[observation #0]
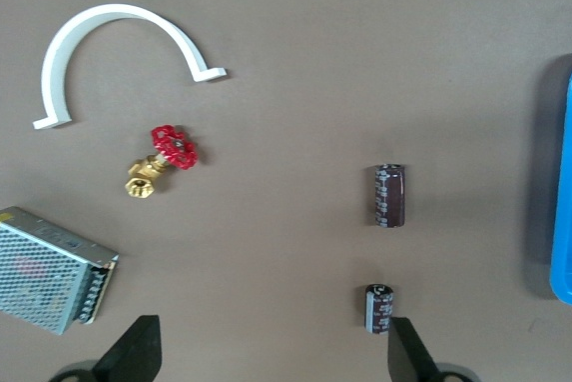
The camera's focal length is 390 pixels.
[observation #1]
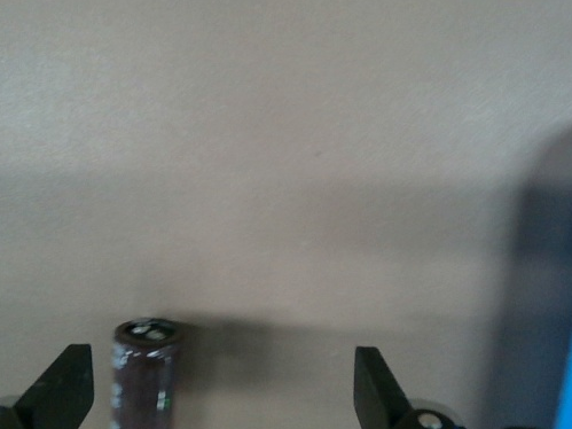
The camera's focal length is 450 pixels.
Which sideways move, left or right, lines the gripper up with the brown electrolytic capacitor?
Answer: left
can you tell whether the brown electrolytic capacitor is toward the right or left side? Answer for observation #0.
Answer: right
